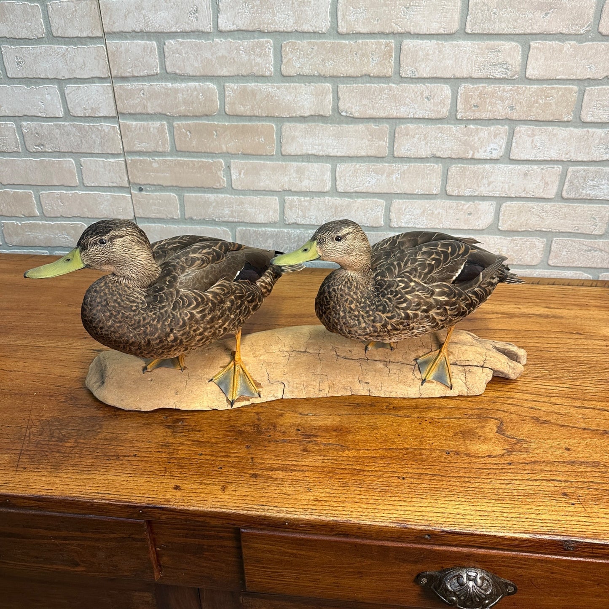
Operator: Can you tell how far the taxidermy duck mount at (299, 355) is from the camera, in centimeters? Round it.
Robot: Approximately 108 centimeters
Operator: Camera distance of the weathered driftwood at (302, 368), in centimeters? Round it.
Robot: Approximately 106 centimeters
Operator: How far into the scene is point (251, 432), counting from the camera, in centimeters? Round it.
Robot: Approximately 98 centimeters
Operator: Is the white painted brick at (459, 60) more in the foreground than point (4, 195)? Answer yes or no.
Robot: Yes
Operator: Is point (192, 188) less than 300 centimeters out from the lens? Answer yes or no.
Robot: Yes
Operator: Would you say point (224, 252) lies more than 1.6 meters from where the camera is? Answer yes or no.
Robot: No
